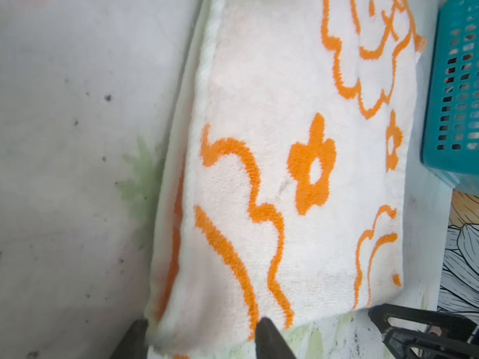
Is the flower towel @ 279,224 left or right of the fingertips from this viewpoint?
right
Does forward motion of 2.7 cm put the gripper's fingertips on the far side of the point level with the flower towel @ 279,224?
no
